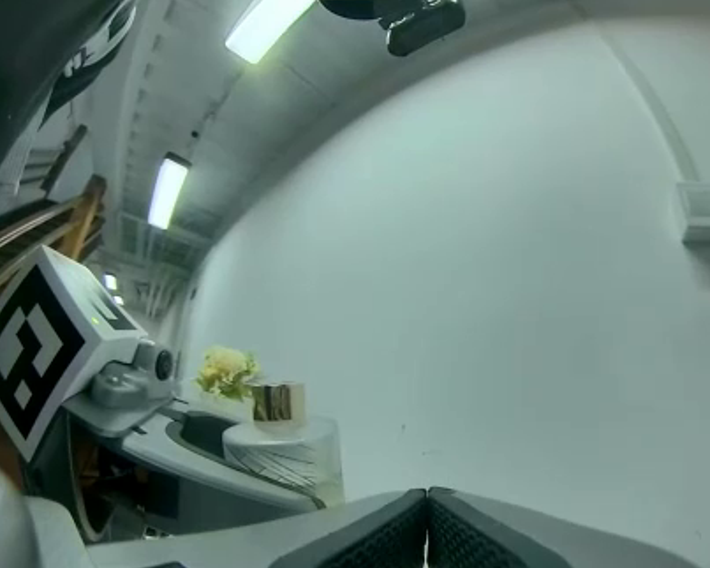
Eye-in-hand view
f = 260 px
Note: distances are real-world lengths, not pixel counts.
Please determine how far apart the point at x=541, y=168 and the point at x=626, y=353 are.
0.346 meters.
Along the viewing direction, how far away is the point at x=626, y=353?
0.214 meters.
Need depth of the point at x=340, y=350 from the camera.
0.653 meters.
Estimate how far the point at x=659, y=244 lies from the point at x=649, y=253 in the physical scene.
0.022 meters.
Taking depth into account, what's the distance between the point at x=339, y=140 and the point at x=340, y=350?
0.827 meters.
For the point at x=339, y=140 and the point at x=649, y=253, which is farther from the camera?
The point at x=339, y=140.
Tell me the distance from the viewpoint to the point at x=541, y=168.
0.390 meters.
Camera-to-point at x=330, y=357 range?
0.676 meters.
